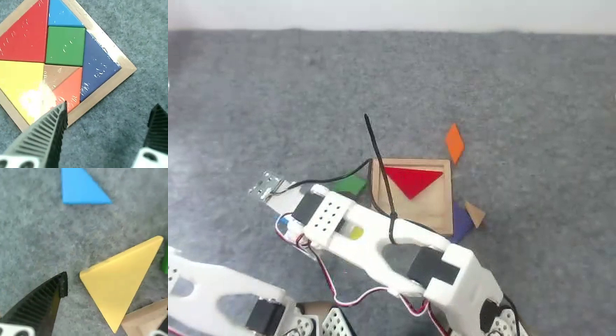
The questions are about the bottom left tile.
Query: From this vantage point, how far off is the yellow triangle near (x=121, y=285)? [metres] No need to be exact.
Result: Depth: 0.14 metres.
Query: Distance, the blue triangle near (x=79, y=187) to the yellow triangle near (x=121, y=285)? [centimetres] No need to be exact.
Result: Looks like 9 centimetres.
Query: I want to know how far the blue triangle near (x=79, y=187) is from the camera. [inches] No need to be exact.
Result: Around 4 inches.
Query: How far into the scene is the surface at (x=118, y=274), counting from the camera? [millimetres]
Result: 140 millimetres from the camera.
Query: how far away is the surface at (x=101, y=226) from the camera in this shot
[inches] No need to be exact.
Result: It's 5 inches away.
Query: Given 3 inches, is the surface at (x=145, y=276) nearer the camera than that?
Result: nope
